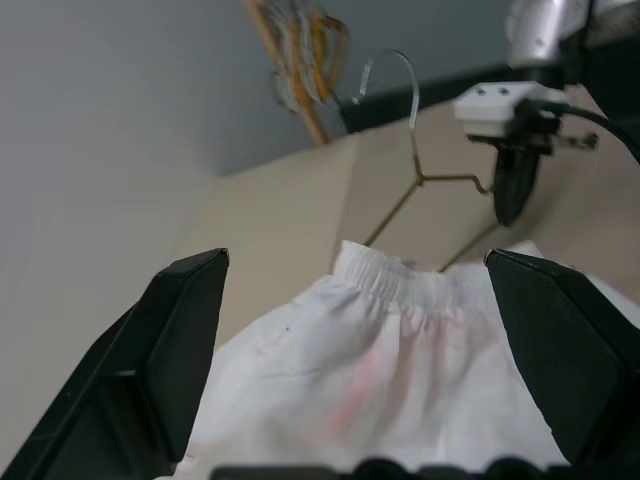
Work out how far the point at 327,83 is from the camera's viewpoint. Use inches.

27.8 inches

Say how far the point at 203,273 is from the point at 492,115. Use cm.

29.4 centimetres

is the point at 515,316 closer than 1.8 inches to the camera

no

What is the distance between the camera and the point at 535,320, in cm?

8.3 centimetres

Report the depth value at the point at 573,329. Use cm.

7.1 centimetres

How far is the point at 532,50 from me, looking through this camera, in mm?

325 millimetres

